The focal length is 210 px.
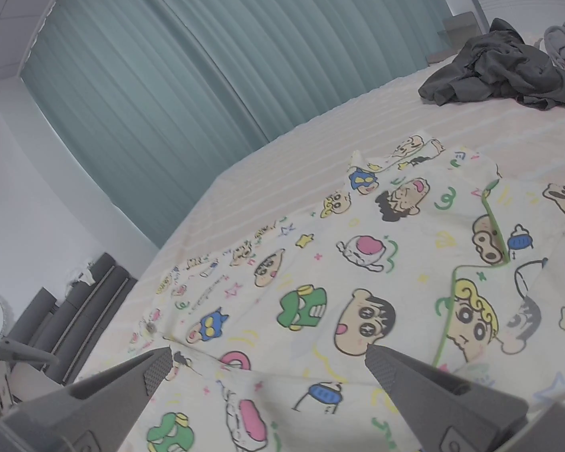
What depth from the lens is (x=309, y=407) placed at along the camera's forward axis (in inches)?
3.54

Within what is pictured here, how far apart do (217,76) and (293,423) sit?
166.1cm

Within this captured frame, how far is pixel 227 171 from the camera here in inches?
47.82

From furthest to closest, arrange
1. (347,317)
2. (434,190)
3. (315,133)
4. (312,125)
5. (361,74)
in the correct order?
(361,74) → (312,125) → (315,133) → (434,190) → (347,317)

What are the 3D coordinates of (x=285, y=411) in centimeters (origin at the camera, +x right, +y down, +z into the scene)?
(0.4, 10.9, 9.4)

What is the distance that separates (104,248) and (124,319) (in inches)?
69.29

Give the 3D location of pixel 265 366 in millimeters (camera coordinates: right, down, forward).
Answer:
(-12, 110, 140)

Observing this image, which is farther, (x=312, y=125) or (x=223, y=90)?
(x=223, y=90)

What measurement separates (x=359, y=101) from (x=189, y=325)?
1038 millimetres

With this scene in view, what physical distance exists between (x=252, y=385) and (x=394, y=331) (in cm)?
10.2

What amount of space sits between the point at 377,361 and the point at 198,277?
1.004 feet

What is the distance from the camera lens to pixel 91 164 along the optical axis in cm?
150.9

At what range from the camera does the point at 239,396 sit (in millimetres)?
114

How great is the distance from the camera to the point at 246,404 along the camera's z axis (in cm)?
10.8

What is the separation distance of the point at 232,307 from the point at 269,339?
7.3cm

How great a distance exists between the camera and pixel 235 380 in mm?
127

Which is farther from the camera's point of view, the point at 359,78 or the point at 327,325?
the point at 359,78

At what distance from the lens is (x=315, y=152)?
53.6 cm

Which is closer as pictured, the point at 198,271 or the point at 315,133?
the point at 198,271

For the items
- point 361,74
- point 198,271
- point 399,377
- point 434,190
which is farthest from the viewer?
point 361,74

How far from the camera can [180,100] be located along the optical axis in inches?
51.11

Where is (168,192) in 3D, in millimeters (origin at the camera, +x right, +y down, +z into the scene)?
(-1041, -324, 1732)

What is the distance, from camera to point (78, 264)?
135.7cm
